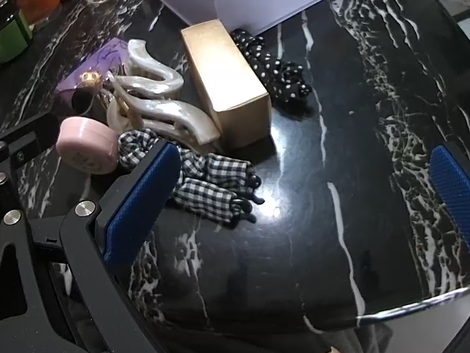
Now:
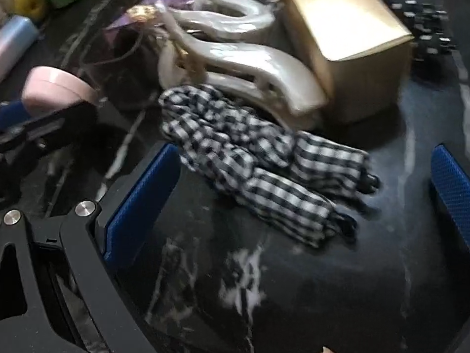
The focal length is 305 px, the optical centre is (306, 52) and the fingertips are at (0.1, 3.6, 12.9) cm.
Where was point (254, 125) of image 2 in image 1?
[180, 152]
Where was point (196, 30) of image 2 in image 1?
[133, 90]
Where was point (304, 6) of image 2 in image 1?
[202, 74]
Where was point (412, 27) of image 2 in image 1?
[279, 80]
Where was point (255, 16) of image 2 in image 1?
[171, 80]
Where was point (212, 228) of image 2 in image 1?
[162, 223]
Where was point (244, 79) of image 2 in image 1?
[167, 123]
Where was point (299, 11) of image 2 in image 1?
[199, 76]
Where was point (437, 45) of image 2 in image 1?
[298, 90]
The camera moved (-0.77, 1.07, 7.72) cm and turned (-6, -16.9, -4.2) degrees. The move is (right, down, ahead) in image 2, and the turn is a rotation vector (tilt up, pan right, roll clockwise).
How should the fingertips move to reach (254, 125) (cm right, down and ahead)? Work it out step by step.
Same point in image 1: (180, 152)
Lens distortion: too large to triangulate
Estimated depth ~ 12.1 cm
Right of the camera = (x - centre x) * depth / focal length = (254 - 306) * 12.1 / 305 = -2.1 cm
Down from the camera = (y - centre y) * depth / focal length = (125 - 52) * 12.1 / 305 = 2.9 cm
From the fingertips = (right, down, depth) - fingertips = (-2.1, 2.9, 12.1) - (0.1, 3.6, 12.9) = (-2.2, -0.7, -0.8) cm
Would closing now pinch that exact spot? maybe
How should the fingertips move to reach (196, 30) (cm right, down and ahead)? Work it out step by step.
Same point in image 1: (133, 90)
Lens distortion: too large to triangulate
Estimated depth ~ 15.1 cm
Right of the camera ~ -5.7 cm
Down from the camera ~ -1.1 cm
From the fingertips = (right, down, depth) - fingertips = (-5.7, -1.1, 15.1) - (0.1, 3.6, 12.9) = (-5.8, -4.7, 2.2) cm
Would closing now pinch that exact spot? no
